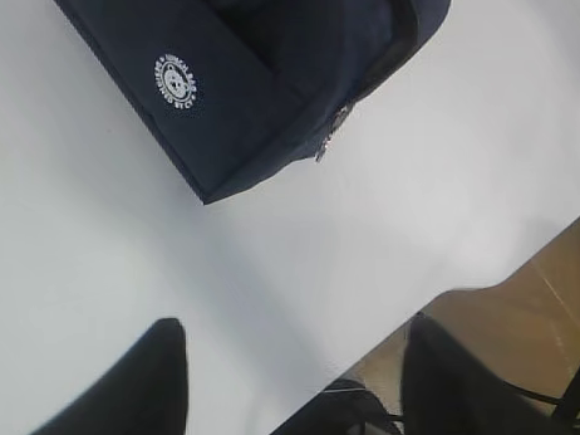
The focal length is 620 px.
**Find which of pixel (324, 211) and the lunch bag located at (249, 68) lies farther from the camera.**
Pixel (324, 211).

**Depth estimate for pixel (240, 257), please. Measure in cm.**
Approximately 45.6 centimetres.

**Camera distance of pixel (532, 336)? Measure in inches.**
Approximately 56.9 inches.

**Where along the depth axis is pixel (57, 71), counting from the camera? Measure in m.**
Approximately 0.448 metres.

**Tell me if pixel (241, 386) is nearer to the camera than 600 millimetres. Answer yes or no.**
Yes.

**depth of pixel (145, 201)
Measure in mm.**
Approximately 443 millimetres.

